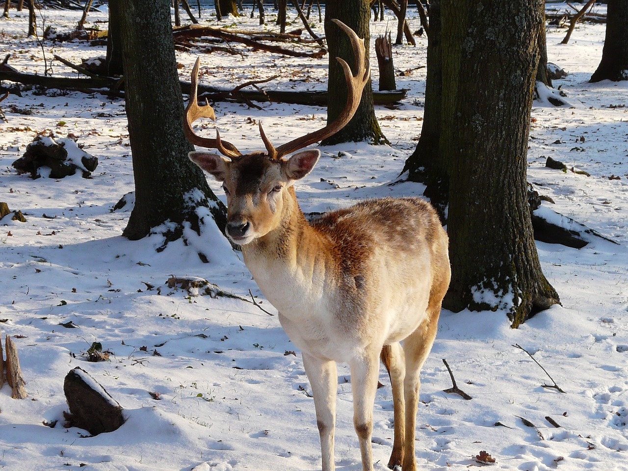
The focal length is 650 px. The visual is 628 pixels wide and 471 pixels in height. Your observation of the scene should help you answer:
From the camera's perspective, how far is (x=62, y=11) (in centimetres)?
3556

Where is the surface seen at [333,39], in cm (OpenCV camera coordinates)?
(39, -390, 1293)

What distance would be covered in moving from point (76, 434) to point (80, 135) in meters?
10.6

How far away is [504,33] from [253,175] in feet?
11.8

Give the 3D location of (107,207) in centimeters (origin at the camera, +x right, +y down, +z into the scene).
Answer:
(-330, -44, 1039)

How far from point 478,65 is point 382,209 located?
2.45 m

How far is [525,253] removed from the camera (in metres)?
6.77

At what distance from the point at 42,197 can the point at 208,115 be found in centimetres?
655

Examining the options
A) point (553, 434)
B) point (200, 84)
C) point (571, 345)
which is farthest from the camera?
point (200, 84)

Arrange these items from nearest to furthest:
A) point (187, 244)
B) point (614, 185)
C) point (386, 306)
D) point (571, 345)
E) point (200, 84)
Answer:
point (386, 306)
point (571, 345)
point (187, 244)
point (614, 185)
point (200, 84)

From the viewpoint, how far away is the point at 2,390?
4.85 m

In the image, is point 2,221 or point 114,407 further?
point 2,221

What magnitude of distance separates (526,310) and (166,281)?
4092mm

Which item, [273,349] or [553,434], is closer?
[553,434]

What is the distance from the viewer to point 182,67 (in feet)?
66.4

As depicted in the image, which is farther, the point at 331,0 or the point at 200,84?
the point at 200,84

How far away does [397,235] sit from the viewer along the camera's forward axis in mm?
4551

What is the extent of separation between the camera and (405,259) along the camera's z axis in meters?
4.48

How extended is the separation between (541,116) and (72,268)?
13866mm

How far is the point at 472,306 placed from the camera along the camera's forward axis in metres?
6.82

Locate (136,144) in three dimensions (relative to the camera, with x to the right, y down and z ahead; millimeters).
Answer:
(-2321, -1181, 8492)

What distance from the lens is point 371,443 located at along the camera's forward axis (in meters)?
4.31

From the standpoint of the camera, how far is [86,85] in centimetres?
1748
